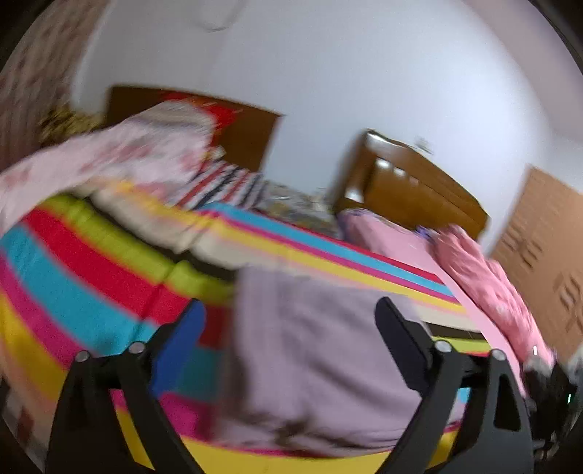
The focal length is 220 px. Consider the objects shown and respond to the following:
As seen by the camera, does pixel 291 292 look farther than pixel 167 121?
No

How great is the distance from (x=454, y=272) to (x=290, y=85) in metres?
1.607

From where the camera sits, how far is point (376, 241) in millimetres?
1133

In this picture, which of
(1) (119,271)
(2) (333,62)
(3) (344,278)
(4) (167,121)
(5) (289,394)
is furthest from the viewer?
(2) (333,62)

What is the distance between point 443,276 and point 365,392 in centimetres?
116.6

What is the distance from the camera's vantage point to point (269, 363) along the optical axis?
0.577 feet

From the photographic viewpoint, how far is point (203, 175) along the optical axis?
1.153m

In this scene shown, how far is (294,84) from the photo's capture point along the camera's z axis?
4.239 ft

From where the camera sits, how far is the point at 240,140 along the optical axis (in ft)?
4.705

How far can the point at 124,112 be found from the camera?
3.843ft

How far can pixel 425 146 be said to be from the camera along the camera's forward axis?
1.529m

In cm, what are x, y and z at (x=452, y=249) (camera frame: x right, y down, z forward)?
(102.3, 6.1, 115.7)

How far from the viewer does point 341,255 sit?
549 mm

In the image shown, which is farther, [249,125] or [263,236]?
[249,125]

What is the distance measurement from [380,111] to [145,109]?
1764mm

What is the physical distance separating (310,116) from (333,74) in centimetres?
37.4

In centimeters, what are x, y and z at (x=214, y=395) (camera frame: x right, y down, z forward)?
(-7.4, 15.1, 17.2)
